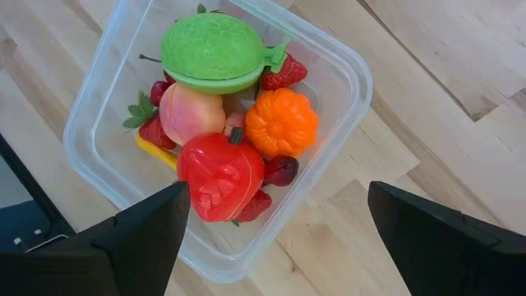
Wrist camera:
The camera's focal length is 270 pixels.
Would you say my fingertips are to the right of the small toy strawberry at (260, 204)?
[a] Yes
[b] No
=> [a]
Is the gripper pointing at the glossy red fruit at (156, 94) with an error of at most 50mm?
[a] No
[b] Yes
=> [a]
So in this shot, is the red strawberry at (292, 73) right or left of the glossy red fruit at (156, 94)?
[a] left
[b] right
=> [b]
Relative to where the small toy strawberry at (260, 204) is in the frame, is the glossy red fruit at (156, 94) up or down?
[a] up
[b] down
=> [a]
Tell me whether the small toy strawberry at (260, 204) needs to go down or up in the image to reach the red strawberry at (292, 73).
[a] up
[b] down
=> [a]
